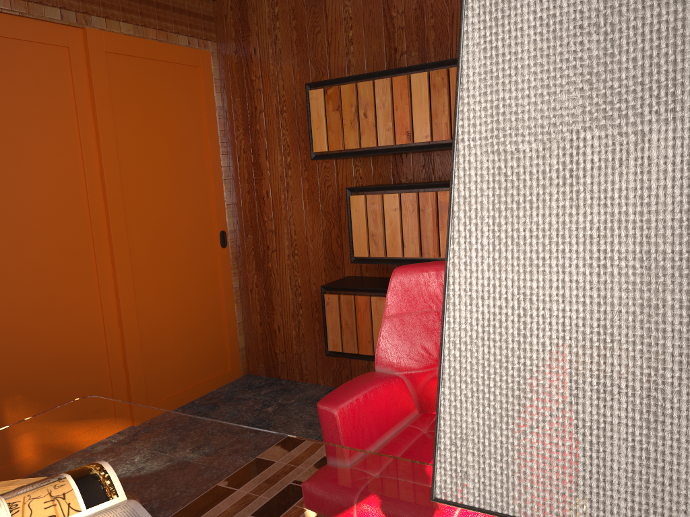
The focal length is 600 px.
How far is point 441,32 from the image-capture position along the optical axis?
2.96m

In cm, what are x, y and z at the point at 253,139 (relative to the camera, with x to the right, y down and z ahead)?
(-56, -73, 366)

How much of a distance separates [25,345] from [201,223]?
1.23 metres

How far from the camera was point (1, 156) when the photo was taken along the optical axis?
8.59 ft

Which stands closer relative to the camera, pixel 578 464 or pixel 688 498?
pixel 688 498

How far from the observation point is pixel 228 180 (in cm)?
380

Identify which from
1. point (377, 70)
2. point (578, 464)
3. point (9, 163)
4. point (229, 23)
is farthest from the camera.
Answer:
point (229, 23)

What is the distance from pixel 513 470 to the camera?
0.98 ft

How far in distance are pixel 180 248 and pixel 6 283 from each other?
101 centimetres

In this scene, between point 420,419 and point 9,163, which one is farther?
point 9,163

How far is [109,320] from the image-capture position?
309cm

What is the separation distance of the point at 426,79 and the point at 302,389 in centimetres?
195

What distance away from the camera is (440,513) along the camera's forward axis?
1110 mm

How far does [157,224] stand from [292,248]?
0.80m

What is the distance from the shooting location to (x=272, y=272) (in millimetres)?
3740

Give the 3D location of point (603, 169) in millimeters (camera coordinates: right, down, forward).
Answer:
(115, -40, 266)

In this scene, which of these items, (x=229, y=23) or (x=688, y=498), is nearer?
(x=688, y=498)

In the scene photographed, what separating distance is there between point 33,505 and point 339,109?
88.3 inches

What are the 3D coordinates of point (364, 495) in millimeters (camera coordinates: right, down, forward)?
(38, 472, 1188)

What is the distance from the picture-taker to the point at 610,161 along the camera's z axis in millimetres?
264

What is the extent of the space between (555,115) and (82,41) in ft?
10.4

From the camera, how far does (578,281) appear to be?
0.27 m

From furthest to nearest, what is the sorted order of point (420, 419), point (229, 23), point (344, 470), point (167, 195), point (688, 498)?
point (229, 23) → point (167, 195) → point (420, 419) → point (344, 470) → point (688, 498)
